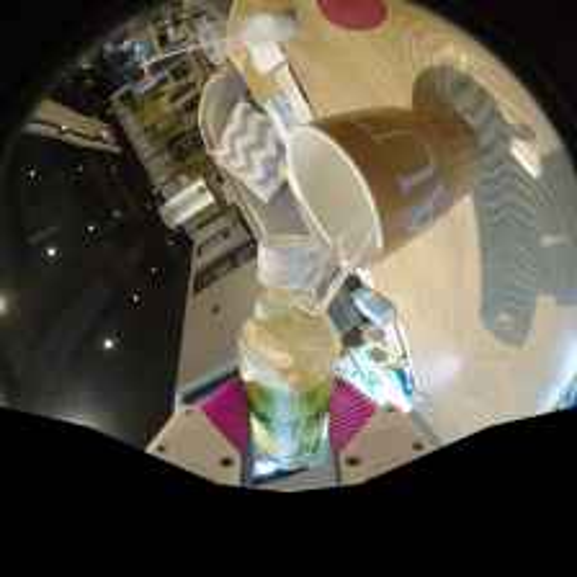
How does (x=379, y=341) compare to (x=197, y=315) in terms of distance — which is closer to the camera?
(x=379, y=341)

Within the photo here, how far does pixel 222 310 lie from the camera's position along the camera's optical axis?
2.864 m

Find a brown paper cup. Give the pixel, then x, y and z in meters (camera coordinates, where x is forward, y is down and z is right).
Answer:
(387, 176), at (0.076, -0.044, 0.039)

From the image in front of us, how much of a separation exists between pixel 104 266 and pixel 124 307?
77.3 cm

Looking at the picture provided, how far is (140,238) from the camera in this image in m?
3.931

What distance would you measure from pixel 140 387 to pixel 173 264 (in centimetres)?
330.1

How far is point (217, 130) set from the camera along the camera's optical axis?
1020mm

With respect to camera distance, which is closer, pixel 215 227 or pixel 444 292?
pixel 444 292

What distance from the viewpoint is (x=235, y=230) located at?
5366mm

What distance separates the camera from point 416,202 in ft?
0.274

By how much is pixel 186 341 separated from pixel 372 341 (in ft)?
8.860

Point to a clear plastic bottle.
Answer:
[284, 374]

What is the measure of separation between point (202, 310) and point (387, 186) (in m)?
3.357

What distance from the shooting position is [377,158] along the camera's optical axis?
7.4 cm

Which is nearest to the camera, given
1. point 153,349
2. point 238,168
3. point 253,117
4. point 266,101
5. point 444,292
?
point 444,292

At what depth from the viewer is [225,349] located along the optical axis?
2.215 m

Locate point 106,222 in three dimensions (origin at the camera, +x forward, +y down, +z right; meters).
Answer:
(2.908, -1.171, -3.328)

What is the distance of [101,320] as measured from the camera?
2151mm

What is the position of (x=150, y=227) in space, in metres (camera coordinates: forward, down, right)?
(4.495, -1.417, -3.327)
